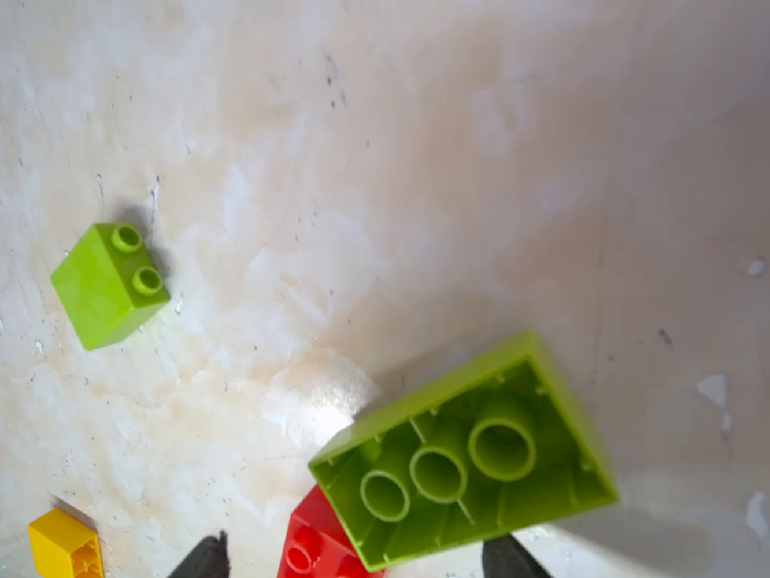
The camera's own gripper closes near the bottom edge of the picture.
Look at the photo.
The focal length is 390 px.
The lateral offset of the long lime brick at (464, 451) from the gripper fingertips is 2.4 centimeters to the right.
